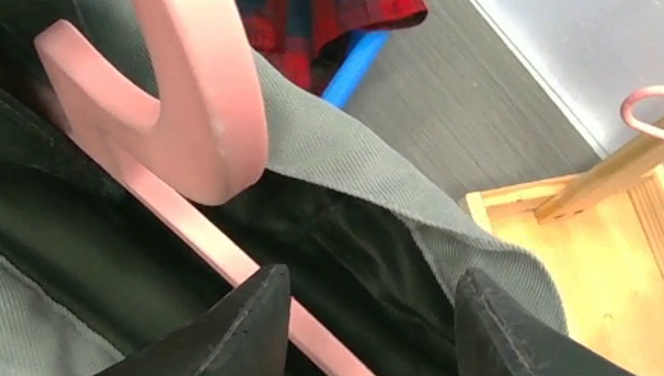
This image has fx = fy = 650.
is point x=633, y=237 more distant from the lens than point x=371, y=322
Yes
Is the distance from the camera to point x=122, y=316 smaller than the distance from the camera to point x=448, y=27?
Yes
For the log: distance between point x=371, y=322 and point x=61, y=55? No need to be exact.
About 11 centimetres
